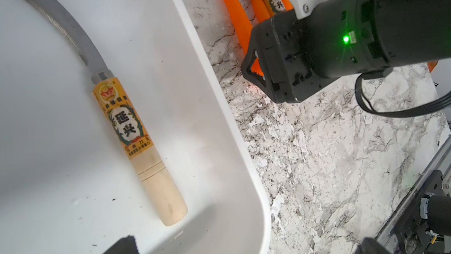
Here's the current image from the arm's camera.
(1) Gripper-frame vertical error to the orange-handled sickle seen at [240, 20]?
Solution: up by 6.5 cm
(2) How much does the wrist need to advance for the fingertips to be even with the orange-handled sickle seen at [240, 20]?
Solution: 23.4 cm
